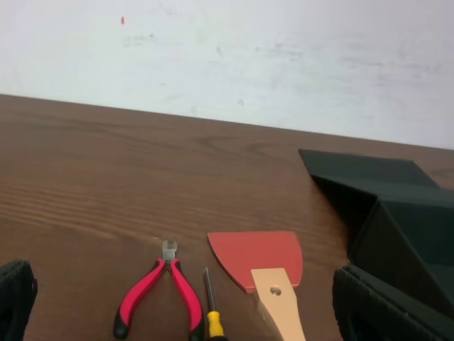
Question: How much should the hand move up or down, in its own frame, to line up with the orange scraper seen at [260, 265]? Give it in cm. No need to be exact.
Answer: down 14 cm

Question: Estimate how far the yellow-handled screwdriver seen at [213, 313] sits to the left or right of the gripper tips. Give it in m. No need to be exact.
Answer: right 0.02 m

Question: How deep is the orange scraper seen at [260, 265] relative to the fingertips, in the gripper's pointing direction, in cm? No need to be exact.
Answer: roughly 16 cm

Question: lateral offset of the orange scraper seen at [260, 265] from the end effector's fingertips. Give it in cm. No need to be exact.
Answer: right 7 cm

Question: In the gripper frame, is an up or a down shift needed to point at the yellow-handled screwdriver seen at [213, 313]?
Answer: down

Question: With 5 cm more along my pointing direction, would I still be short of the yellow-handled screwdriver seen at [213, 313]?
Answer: yes

